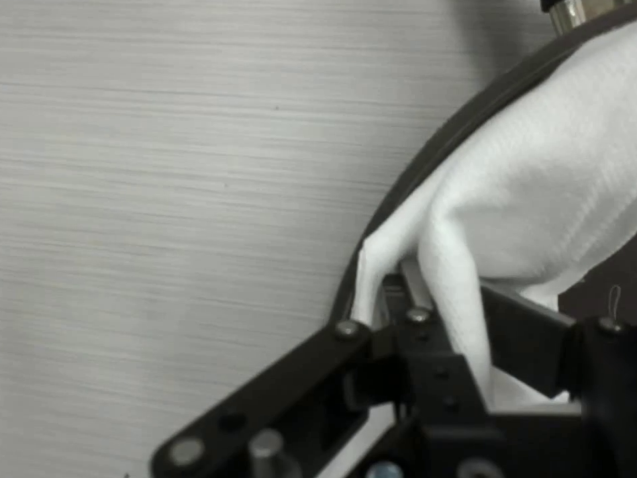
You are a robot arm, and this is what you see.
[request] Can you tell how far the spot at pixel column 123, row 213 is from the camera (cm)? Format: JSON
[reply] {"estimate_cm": 26.4}
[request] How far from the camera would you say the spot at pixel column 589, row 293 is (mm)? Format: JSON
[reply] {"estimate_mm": 209}
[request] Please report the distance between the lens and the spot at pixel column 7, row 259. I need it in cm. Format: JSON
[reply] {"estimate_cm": 28.2}
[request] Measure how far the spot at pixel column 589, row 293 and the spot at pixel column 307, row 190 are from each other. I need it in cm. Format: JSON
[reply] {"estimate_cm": 13.6}
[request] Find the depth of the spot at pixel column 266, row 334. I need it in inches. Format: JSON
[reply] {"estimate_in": 9.8}
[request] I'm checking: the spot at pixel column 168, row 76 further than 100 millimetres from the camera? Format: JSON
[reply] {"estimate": true}
